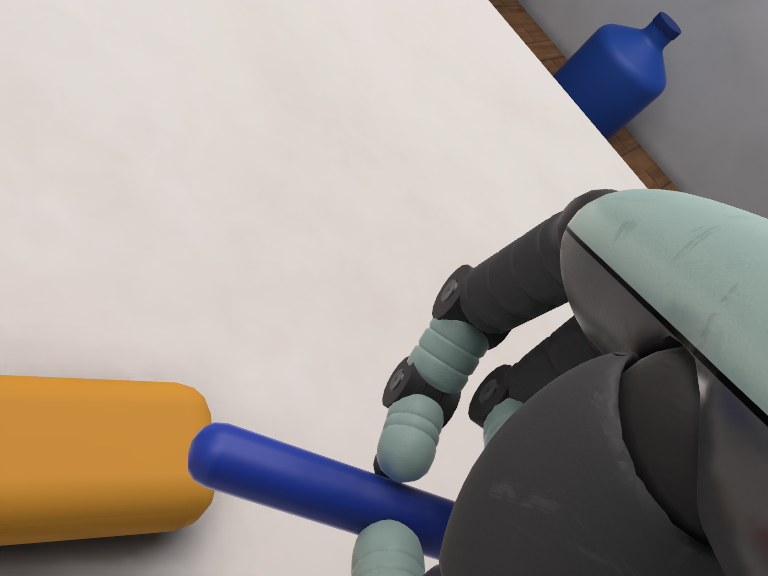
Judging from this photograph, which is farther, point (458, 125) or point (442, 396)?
point (458, 125)

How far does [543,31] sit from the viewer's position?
2.932m

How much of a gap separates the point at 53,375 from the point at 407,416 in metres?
0.161

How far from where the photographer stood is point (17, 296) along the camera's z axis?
0.261 meters

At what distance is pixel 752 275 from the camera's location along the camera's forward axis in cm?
7.4

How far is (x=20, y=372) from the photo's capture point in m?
0.247

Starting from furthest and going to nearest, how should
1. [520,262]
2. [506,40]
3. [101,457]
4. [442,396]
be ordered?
[506,40] → [101,457] → [442,396] → [520,262]

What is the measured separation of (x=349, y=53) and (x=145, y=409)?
34.3cm

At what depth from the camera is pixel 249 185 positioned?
0.363m

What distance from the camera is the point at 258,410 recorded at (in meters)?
0.293

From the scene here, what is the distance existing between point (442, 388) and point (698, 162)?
2.920 metres

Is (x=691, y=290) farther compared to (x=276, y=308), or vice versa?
(x=276, y=308)

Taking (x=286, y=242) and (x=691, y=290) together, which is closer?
(x=691, y=290)

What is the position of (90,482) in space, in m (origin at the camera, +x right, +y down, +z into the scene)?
(-0.091, 0.060, 0.208)

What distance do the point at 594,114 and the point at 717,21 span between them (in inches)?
23.03

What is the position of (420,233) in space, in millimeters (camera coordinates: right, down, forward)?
(23, -34, 425)

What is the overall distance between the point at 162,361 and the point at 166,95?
161 mm

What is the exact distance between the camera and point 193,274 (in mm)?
312

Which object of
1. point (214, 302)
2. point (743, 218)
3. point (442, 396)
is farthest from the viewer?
point (214, 302)

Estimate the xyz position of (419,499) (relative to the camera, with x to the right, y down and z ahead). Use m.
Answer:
(0.008, 0.048, 0.154)

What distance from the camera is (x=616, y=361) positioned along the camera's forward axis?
0.080 meters

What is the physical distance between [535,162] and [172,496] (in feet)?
1.417

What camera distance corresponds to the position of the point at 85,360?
10.34 inches
